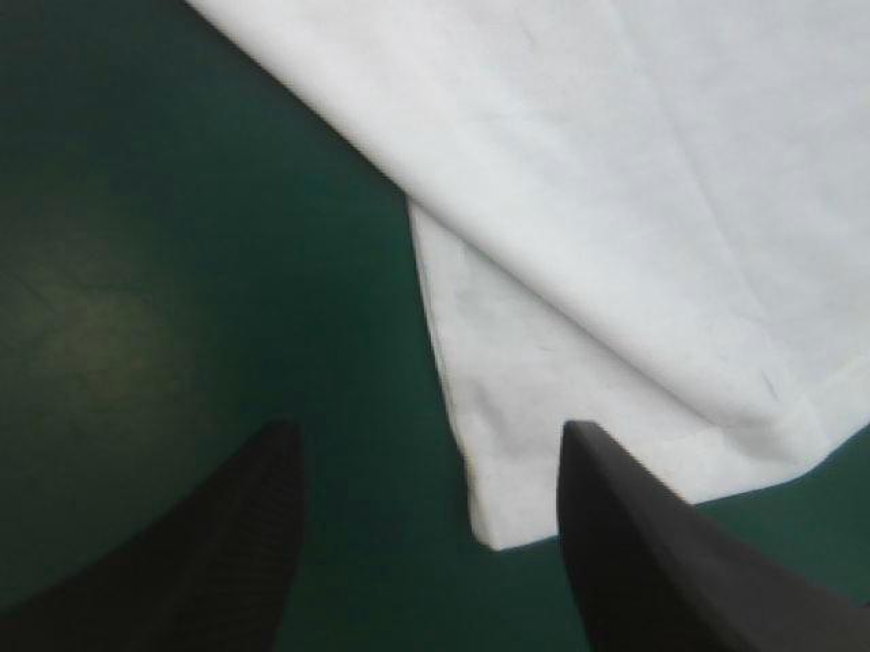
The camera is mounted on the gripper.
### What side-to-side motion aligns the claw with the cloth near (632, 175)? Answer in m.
right: 0.059

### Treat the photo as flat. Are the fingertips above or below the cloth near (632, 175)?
below

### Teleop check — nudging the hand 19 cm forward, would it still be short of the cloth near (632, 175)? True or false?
false

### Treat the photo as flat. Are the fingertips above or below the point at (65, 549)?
above

